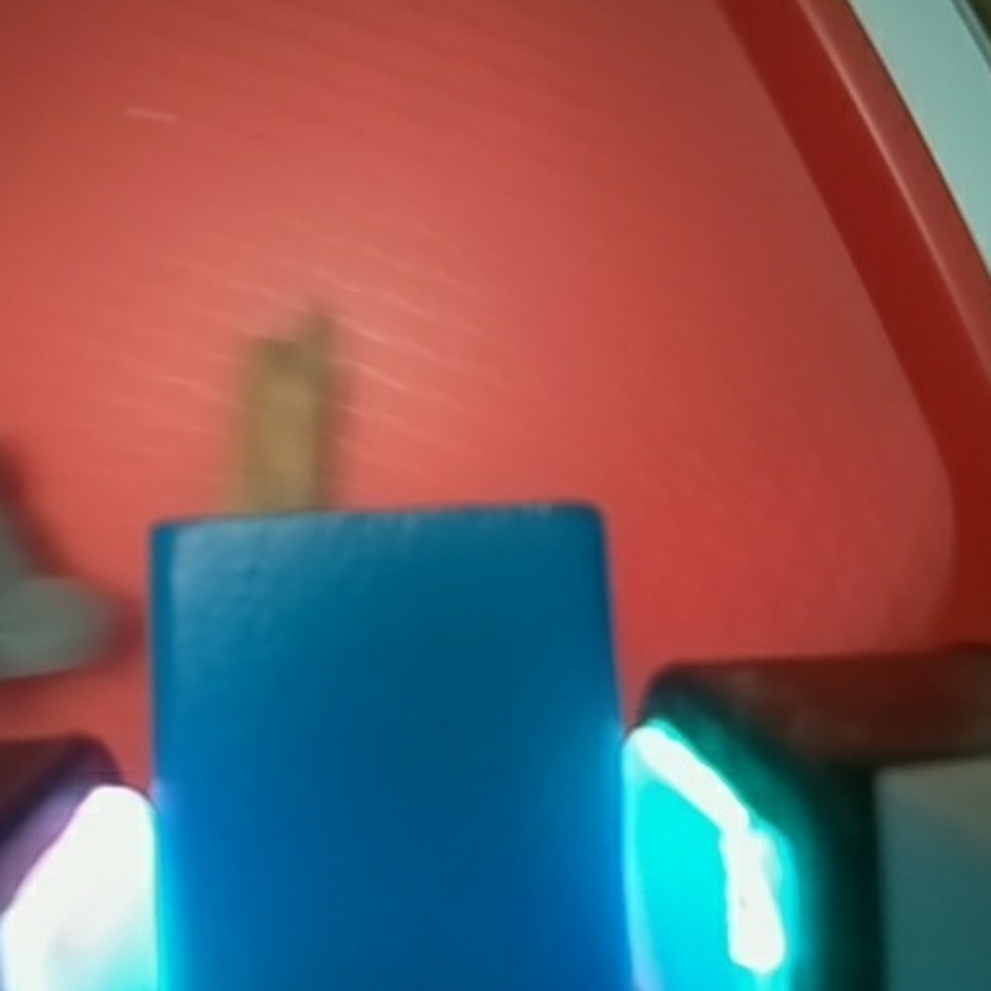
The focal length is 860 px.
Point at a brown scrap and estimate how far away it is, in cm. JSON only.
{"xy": [287, 419], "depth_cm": 18.4}
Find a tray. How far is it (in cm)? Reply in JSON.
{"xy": [636, 249], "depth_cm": 18.4}
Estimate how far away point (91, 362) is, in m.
0.186
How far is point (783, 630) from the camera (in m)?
0.181
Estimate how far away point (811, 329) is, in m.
0.182
